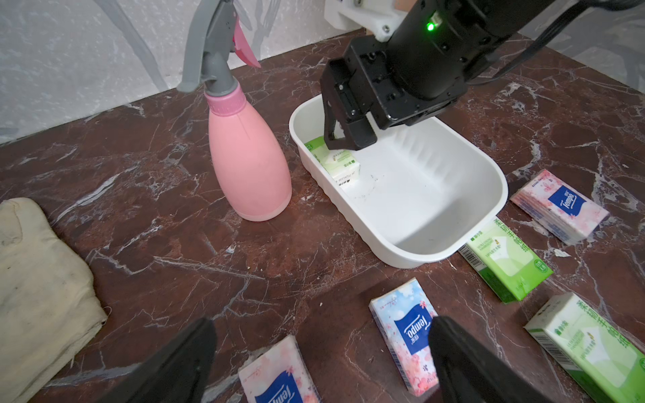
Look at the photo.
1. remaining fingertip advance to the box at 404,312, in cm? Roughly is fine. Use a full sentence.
Projected onto the approach axis, the distance from the fingertips to the box at 404,312 comes to 8 cm.
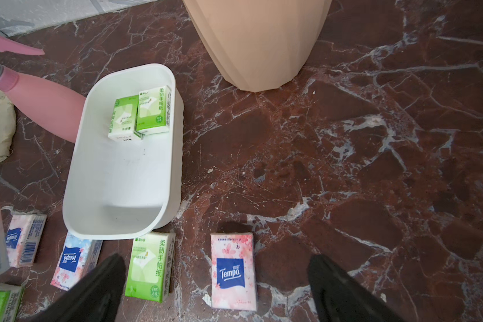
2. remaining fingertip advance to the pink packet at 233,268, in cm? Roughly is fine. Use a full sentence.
Projected onto the approach axis, the distance from the fingertips to the pink packet at 233,268 comes to 8 cm.
